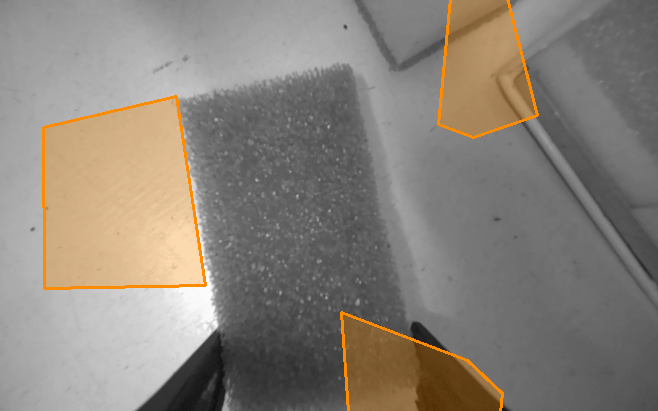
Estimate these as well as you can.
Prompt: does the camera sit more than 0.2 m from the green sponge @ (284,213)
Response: no

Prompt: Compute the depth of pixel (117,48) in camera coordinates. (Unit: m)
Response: roughly 0.108 m

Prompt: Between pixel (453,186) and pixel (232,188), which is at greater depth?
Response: pixel (453,186)

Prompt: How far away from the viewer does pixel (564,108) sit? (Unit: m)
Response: roughly 0.094 m

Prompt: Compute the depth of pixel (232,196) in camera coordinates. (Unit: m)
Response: roughly 0.083 m

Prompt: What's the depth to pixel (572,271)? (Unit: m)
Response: roughly 0.104 m

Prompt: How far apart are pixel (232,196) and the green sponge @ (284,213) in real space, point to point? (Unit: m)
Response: roughly 0.020 m

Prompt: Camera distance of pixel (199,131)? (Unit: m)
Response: roughly 0.086 m

